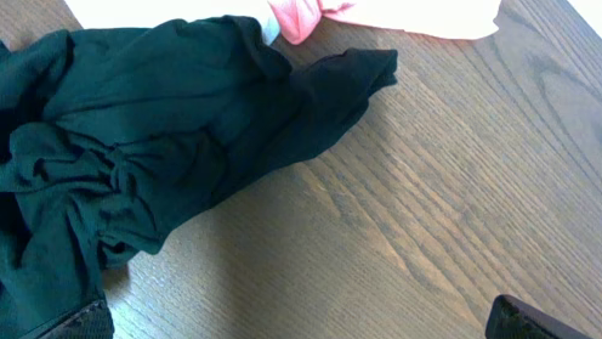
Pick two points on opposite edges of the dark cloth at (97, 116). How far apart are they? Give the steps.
Physical size ≈ 12.0 cm
Opposite edges: (46, 37), (171, 229)
Size in pixels = sqrt((171 - 46)^2 + (229 - 37)^2) = 229 px
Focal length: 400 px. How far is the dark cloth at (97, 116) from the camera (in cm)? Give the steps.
Depth = focal length * physical size / size in pixels = 400 * 12.0 / 229 = 21.0 cm
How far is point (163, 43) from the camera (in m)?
0.208
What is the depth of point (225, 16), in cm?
21.3
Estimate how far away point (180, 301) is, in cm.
24.8
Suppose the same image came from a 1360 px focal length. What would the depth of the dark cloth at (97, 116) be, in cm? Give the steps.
Depth = focal length * physical size / size in pixels = 1360 * 12.0 / 229 = 71.3 cm
